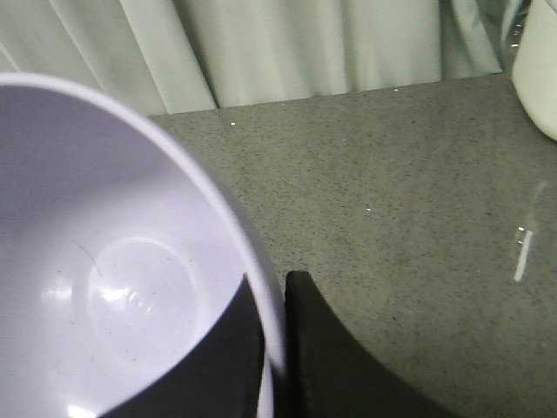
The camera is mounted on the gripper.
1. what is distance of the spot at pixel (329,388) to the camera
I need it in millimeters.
roughly 65 mm
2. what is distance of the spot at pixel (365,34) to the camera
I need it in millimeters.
roughly 659 mm
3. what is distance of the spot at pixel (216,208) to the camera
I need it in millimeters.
roughly 100 mm
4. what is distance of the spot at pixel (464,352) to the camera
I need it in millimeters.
roughly 417 mm
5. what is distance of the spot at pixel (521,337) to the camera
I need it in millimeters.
roughly 415 mm
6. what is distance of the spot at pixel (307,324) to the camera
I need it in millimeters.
roughly 87 mm
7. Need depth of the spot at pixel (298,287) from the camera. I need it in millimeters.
roughly 104 mm
